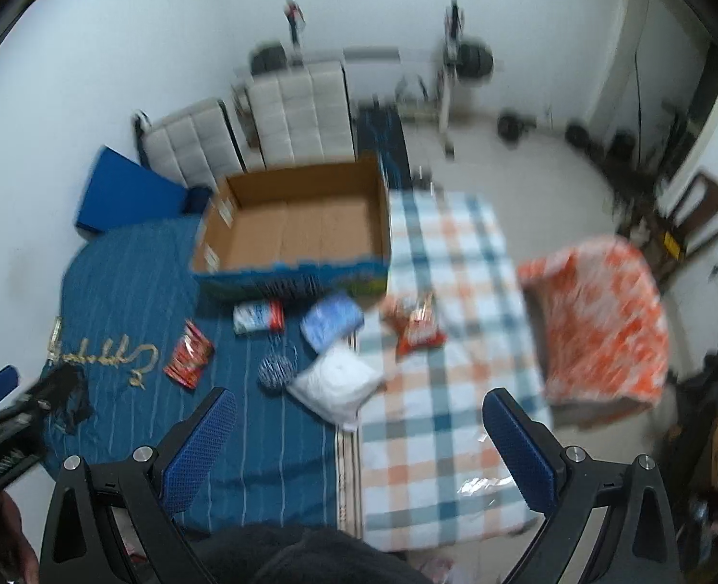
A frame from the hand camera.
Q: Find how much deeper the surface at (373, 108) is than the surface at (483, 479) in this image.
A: I'd say 136.2 centimeters.
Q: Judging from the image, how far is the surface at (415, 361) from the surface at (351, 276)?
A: Estimated: 17.6 centimeters.
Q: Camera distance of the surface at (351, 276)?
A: Somewhere near 47.7 centimeters.
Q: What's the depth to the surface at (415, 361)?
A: 47.6 centimeters, roughly.
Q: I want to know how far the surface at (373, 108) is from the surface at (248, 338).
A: It's about 183.7 centimeters.
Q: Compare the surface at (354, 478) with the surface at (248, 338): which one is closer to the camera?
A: Going with the surface at (354, 478).
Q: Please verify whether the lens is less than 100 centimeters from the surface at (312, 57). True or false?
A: False
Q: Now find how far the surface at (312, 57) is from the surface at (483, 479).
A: They're about 222.4 centimeters apart.
